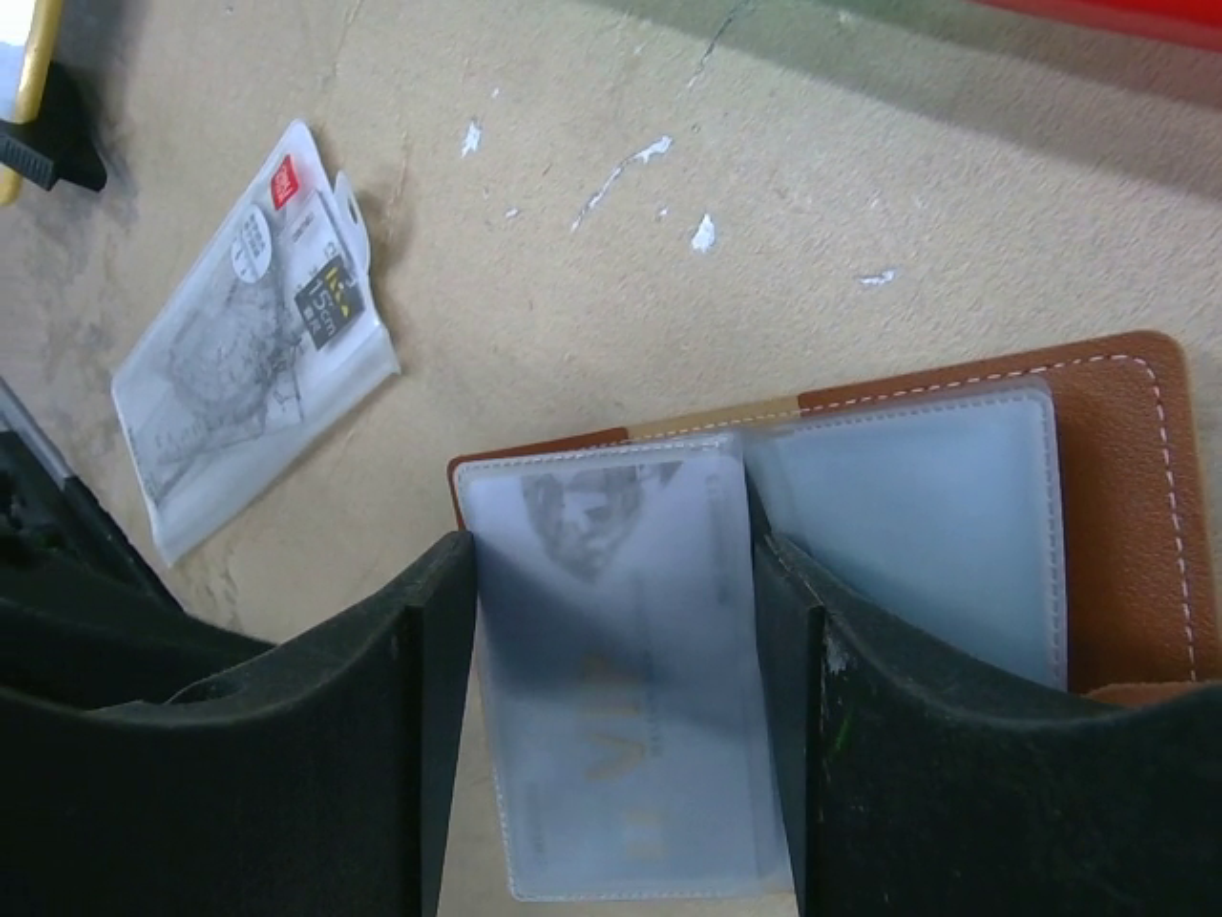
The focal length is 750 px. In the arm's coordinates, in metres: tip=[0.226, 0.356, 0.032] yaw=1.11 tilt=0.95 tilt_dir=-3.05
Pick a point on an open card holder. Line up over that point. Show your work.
Open card holder: at (1117, 497)
Spot straight below the gripper: (618, 548)
Error right in the picture ≈ 0.082 m
Error up in the picture ≈ 0.015 m
Picture right, in the arm's axes = (cos(yaw), sin(yaw)) = (cos(1.11), sin(1.11)) = (0.445, 0.896)
Picture up, in the arm's axes = (-sin(yaw), cos(yaw)) = (-0.896, 0.445)
Move = error right · picture right + error up · picture up = 0.082 · (0.445, 0.896) + 0.015 · (-0.896, 0.445) = (0.023, 0.080) m
Goal = tip + move = (0.226, 0.356) + (0.023, 0.080) = (0.249, 0.436) m
Distance to move = √(0.023² + 0.080²) = 0.083 m
Already lined up (within 0.02 m)? 0.083 ≥ 0.02, so no
